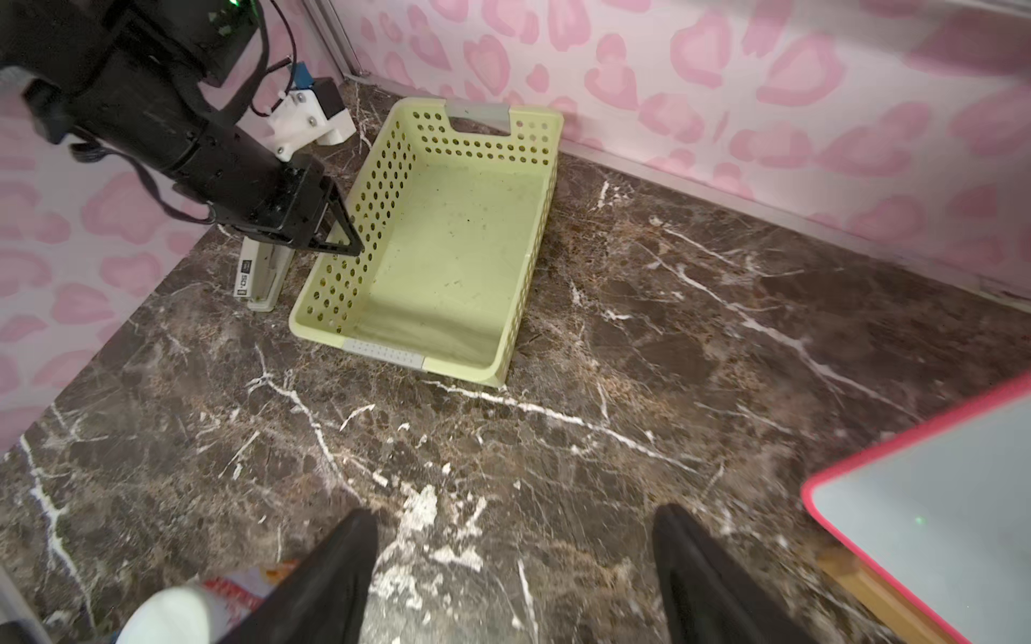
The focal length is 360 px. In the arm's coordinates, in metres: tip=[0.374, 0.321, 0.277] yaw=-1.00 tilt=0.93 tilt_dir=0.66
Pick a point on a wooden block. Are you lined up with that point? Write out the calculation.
Wooden block: pixel (904, 618)
Going straight down, the gripper lands at: (549, 520)
Gap right in the picture ≈ 0.224 m
Gap up in the picture ≈ -0.050 m
Picture right, in the arm's axes = (cos(yaw), sin(yaw)) = (cos(-1.00), sin(-1.00)) = (0.540, -0.841)
Picture up, in the arm's axes = (-sin(yaw), cos(yaw)) = (0.841, 0.540)
Move = gap right × picture right + gap up × picture up = 0.224 × (0.540, -0.841) + (-0.050) × (0.841, 0.540) = (0.079, -0.215) m
New position = tip + move = (0.374, 0.321) + (0.079, -0.215) = (0.453, 0.106) m
Distance to move = √(0.079² + (-0.215)²) = 0.229 m
Lined up (within 0.02 m)? 0.229 ≥ 0.02, so no
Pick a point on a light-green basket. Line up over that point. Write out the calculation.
Light-green basket: pixel (449, 199)
Going straight down, the gripper lands at: (549, 520)
Gap right in the picture ≈ -0.117 m
Gap up in the picture ≈ 0.352 m
Picture right, in the arm's axes = (cos(yaw), sin(yaw)) = (cos(-1.00), sin(-1.00)) = (0.540, -0.841)
Picture up, in the arm's axes = (-sin(yaw), cos(yaw)) = (0.841, 0.540)
Move = gap right × picture right + gap up × picture up = -0.117 × (0.540, -0.841) + 0.352 × (0.841, 0.540) = (0.233, 0.288) m
New position = tip + move = (0.374, 0.321) + (0.233, 0.288) = (0.607, 0.609) m
Distance to move = √(0.233² + 0.288²) = 0.370 m
Already lined up (within 0.02 m)? 0.370 ≥ 0.02, so no
